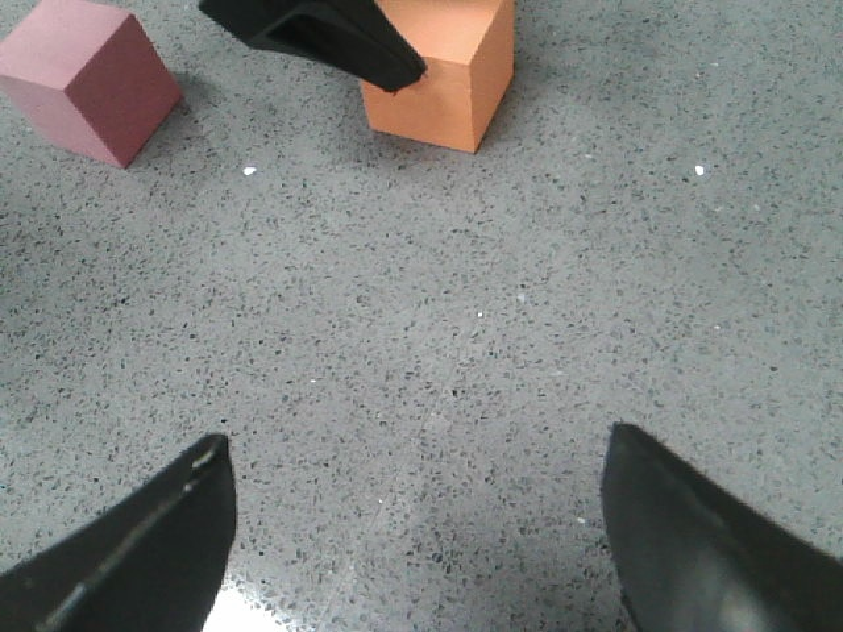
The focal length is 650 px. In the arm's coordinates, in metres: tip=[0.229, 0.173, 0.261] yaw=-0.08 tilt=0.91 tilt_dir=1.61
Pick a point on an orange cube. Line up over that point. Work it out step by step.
Orange cube: at (464, 38)
Spot straight below the gripper: (495, 589)
Offset right in the picture ≈ 0.006 m (measured parallel to the ground, though from here the point appears left of the landing spot)
Offset up in the picture ≈ 0.225 m
Picture right, in the arm's axes = (cos(yaw), sin(yaw)) = (cos(-0.08), sin(-0.08)) = (0.997, -0.080)
Picture up, in the arm's axes = (-sin(yaw), cos(yaw)) = (0.080, 0.997)
Move = offset right × picture right + offset up × picture up = 0.006 × (0.997, -0.080) + 0.225 × (0.080, 0.997) = (0.024, 0.224) m
New position = tip + move = (0.229, 0.173) + (0.024, 0.224) = (0.253, 0.397) m
Distance to move = √(0.024² + 0.224²) = 0.225 m
Lined up to begin with (within 0.02 m)? 0.225 ≥ 0.02, so no
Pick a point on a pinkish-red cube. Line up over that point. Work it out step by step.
Pinkish-red cube: at (83, 71)
Spot straight below the gripper: (495, 589)
Offset right in the picture ≈ -0.182 m
Offset up in the picture ≈ 0.232 m
Picture right, in the arm's axes = (cos(yaw), sin(yaw)) = (cos(-0.08), sin(-0.08)) = (0.997, -0.080)
Picture up, in the arm's axes = (-sin(yaw), cos(yaw)) = (0.080, 0.997)
Move = offset right × picture right + offset up × picture up = -0.182 × (0.997, -0.080) + 0.232 × (0.080, 0.997) = (-0.163, 0.246) m
New position = tip + move = (0.229, 0.173) + (-0.163, 0.246) = (0.066, 0.419) m
Distance to move = √((-0.163)² + 0.246²) = 0.295 m
Lined up to begin with (within 0.02 m)? 0.295 ≥ 0.02, so no
